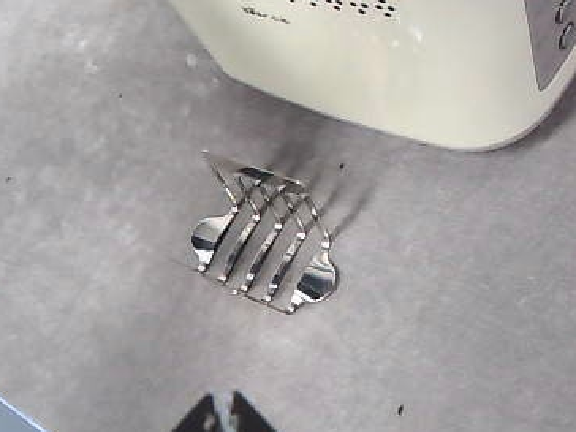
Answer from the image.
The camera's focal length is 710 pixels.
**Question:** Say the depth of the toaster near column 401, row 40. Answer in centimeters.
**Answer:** It's roughly 34.9 centimeters from the lens.

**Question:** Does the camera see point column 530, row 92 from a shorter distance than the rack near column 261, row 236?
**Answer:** yes

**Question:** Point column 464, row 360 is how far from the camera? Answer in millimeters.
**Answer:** 399 millimeters, roughly.

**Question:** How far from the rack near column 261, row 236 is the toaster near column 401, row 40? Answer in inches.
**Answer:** They're about 6.9 inches apart.

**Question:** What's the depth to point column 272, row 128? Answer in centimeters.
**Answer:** That's 51.4 centimeters.

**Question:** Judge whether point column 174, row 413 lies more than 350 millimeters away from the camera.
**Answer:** yes

